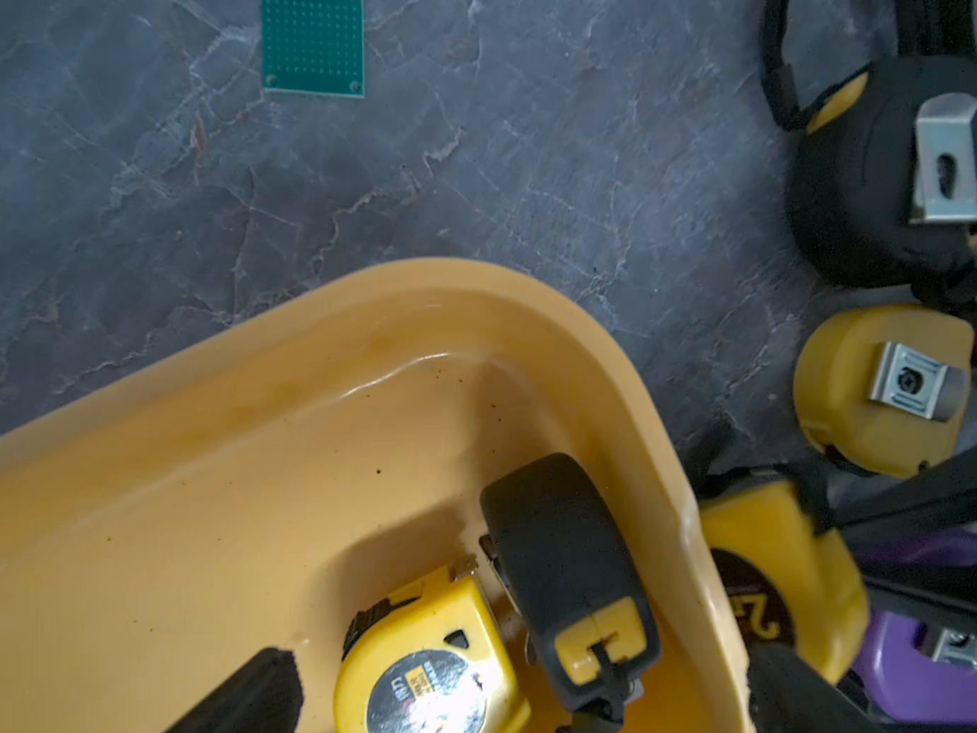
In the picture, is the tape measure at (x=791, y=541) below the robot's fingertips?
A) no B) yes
A)
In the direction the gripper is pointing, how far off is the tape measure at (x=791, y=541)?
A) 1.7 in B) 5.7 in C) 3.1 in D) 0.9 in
A)
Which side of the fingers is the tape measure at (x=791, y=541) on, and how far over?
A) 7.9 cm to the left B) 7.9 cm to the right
B)
